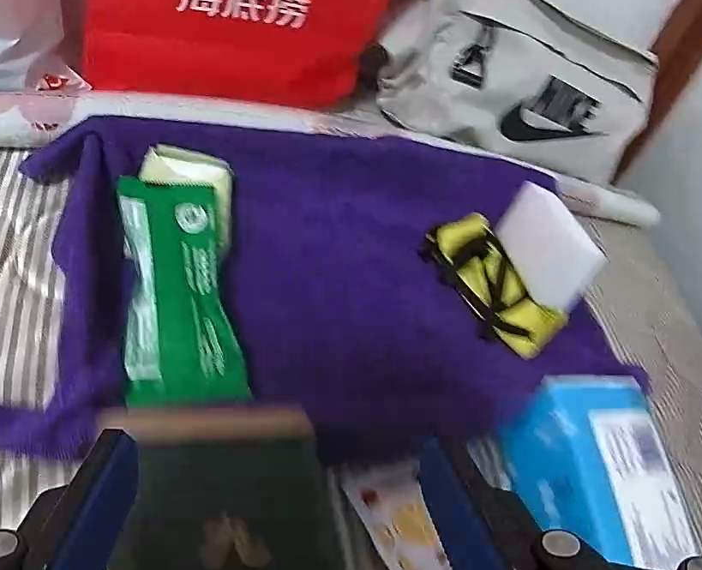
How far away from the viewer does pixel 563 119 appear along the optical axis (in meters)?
0.467

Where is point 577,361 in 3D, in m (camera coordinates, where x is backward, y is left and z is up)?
(-0.337, -0.157, -0.050)

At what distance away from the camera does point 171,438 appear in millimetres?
161

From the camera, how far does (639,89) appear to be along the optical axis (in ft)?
1.674

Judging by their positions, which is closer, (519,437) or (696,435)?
(519,437)

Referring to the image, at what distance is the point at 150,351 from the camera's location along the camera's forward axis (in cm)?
21.5

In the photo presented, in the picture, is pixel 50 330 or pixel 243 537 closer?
pixel 243 537

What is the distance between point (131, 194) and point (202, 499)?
0.549 feet

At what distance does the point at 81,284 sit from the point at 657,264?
601mm

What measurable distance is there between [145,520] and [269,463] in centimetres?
4.6

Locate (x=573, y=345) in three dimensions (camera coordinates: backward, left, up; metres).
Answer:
(-0.347, -0.157, -0.040)

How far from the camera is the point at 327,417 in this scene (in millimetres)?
219

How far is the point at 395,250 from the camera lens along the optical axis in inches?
14.11

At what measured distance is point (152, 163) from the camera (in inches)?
11.06

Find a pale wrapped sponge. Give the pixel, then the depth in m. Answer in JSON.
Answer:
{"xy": [193, 172], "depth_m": 0.293}

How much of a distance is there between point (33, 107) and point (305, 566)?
30.0cm

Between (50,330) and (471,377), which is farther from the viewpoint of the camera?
(471,377)

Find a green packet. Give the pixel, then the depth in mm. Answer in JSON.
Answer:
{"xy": [184, 301], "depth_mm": 234}

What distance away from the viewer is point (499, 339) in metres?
0.337
